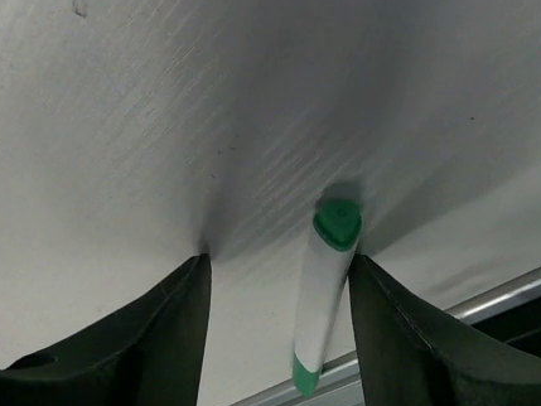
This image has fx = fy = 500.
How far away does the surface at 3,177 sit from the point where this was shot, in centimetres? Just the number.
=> 12.6
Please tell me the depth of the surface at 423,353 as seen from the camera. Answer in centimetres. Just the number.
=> 7.8
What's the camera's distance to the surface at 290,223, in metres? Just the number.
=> 0.137
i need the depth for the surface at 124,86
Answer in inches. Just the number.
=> 4.1
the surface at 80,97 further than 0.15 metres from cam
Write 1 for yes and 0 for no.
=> 0
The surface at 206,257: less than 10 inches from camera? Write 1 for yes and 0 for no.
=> 1
